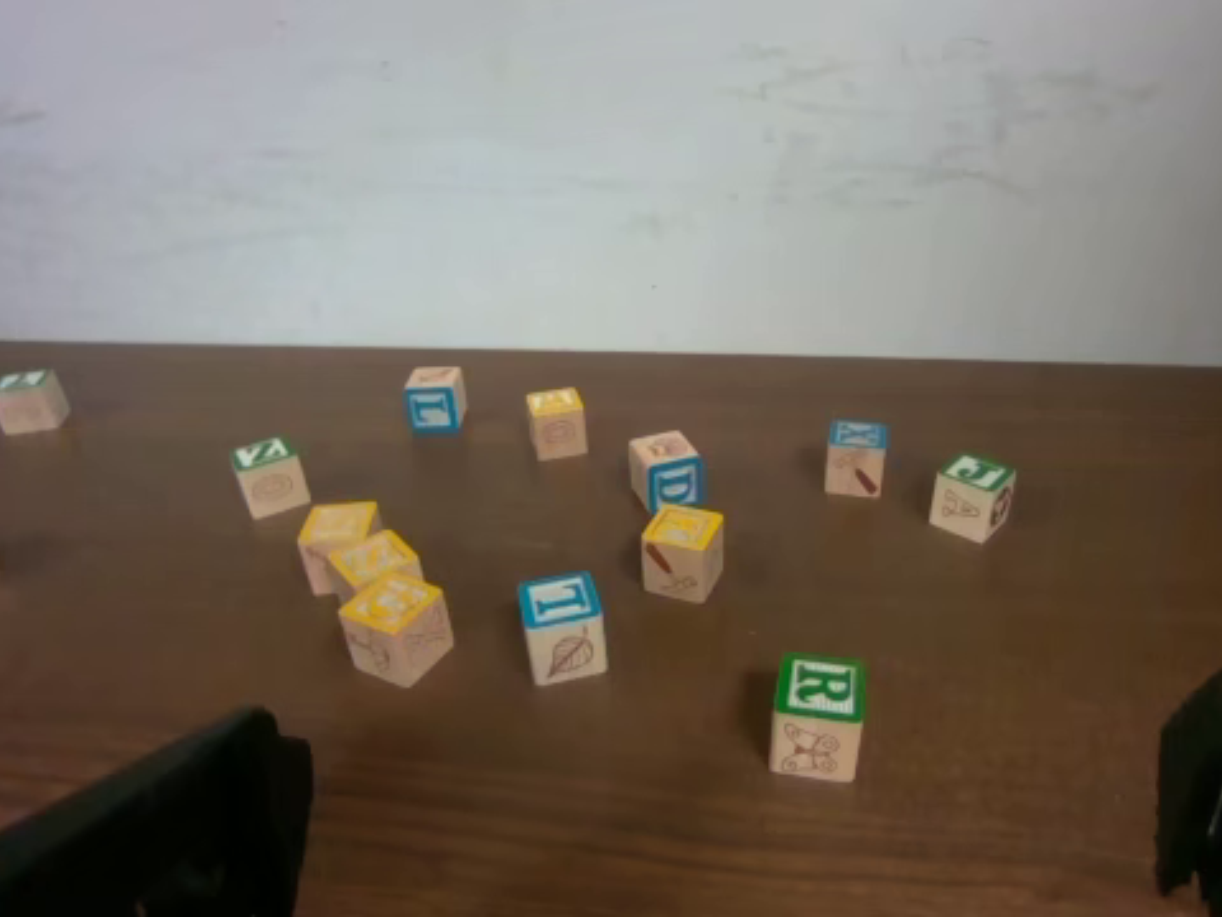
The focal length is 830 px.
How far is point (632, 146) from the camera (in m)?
0.558
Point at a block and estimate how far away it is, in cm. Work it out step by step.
Pixel: (818, 714)
Opposite edges: (809, 778), (826, 659)
Size in pixels = √((826 - 809)² + (778 - 659)²) = 120 px
Actual size ≈ 4.2 cm
Depth = focal length · actual size / size in pixels = 830 · 4.2 / 120 = 29.1 cm
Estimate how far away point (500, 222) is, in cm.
59.2
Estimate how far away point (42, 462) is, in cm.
49.8
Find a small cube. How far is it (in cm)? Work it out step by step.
Pixel: (971, 500)
Opposite edges: (934, 484), (1009, 509)
Size in pixels = √((1009 - 934)² + (509 - 484)²) = 79 px
Actual size ≈ 3.9 cm
Depth = focal length · actual size / size in pixels = 830 · 3.9 / 79 = 41.0 cm
